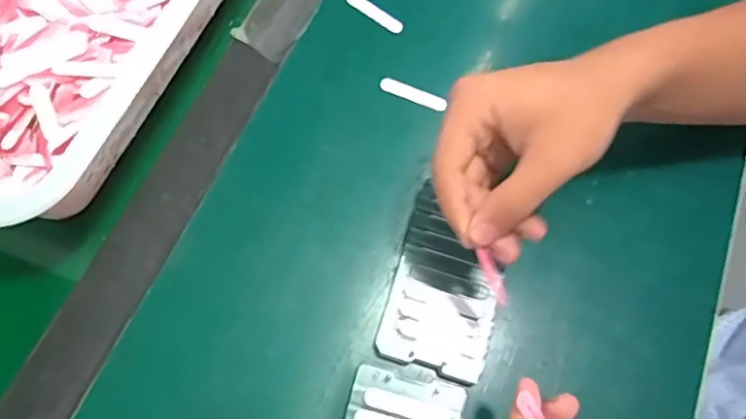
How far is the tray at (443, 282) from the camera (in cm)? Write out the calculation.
Edges: (430, 179), (380, 355)
Physical size ≈ 11.9 cm
Apparent size = √((430 - 380)² + (355 - 179)²) = 183 px
Focal length ≈ 570 px
Depth = focal length × physical size / apparent size = 570 × 11.9 / 183 = 37.1 cm
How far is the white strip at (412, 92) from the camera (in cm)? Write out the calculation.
Edges: (380, 82), (446, 107)
Physical size ≈ 5.3 cm
Apparent size = √((446 - 380)² + (107 - 82)²) = 71 px
Depth = focal length × physical size / apparent size = 570 × 5.3 / 71 = 42.5 cm
